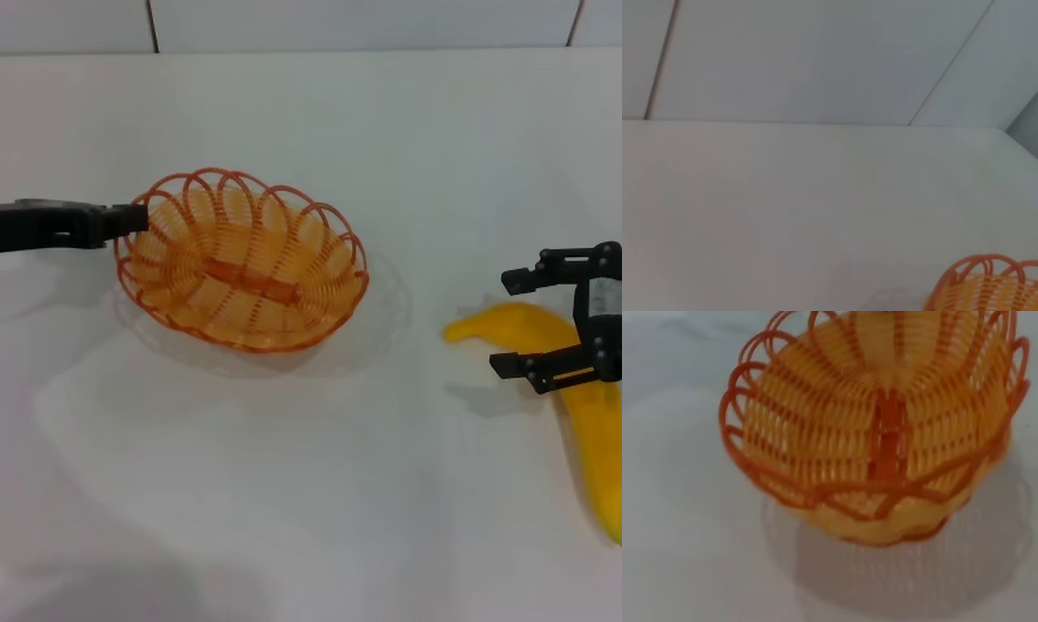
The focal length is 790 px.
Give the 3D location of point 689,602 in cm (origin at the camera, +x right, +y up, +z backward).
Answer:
(-5.6, -5.4, -31.5)

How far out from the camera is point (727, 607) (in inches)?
12.30

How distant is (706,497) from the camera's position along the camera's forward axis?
0.368m

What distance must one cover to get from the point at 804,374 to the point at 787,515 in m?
0.077

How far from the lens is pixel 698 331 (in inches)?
20.01

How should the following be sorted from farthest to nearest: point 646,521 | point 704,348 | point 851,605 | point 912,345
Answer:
point 704,348 > point 912,345 > point 646,521 > point 851,605

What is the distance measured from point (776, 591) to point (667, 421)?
0.142 meters

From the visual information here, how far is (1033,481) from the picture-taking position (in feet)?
1.235

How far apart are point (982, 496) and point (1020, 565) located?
1.81 inches

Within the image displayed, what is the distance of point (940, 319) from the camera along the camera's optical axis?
39.5cm

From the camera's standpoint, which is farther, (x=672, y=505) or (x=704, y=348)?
(x=704, y=348)

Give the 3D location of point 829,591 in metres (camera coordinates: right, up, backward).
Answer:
(0.000, -0.050, -0.319)

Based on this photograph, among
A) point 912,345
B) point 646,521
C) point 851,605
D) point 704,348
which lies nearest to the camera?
point 851,605

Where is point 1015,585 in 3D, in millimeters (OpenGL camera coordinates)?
(73, -47, -322)

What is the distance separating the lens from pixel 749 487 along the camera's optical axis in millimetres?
375

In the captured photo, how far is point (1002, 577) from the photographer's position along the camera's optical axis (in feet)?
1.070

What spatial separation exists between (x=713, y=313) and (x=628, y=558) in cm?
24.2

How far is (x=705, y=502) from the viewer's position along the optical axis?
1.197ft

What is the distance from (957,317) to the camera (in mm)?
391

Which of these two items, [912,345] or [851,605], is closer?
[851,605]

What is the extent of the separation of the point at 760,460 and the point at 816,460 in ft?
0.094

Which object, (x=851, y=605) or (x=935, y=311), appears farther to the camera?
(x=935, y=311)

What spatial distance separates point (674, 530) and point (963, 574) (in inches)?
4.94
